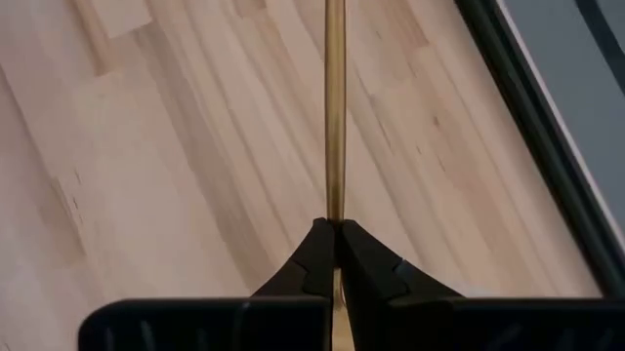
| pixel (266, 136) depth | 27.9 cm. |
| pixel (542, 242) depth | 28.2 cm. |
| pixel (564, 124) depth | 28.0 cm. |
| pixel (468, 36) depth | 28.7 cm. |
